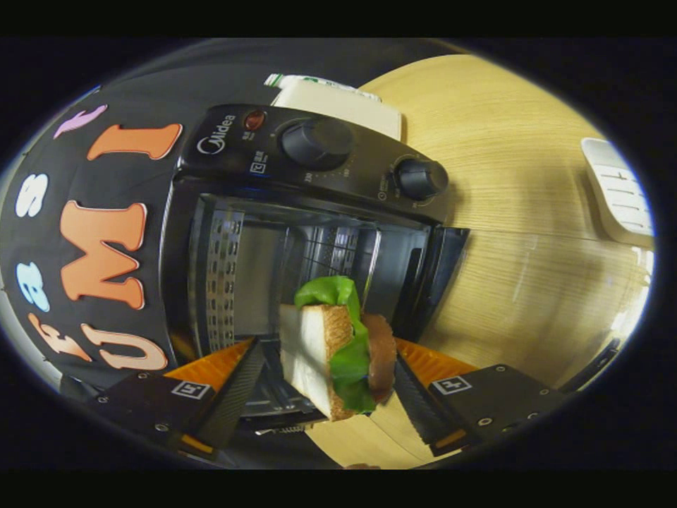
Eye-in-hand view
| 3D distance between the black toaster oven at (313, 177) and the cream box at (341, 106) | 6.2 inches. |
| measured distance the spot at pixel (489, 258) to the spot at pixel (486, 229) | 1.0 inches. |
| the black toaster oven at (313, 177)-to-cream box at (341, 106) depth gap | 3.2 inches. |
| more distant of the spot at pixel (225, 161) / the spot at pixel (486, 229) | The spot at pixel (486, 229). |
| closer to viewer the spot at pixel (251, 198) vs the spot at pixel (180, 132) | The spot at pixel (251, 198). |
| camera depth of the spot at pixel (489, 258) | 5.9 inches. |
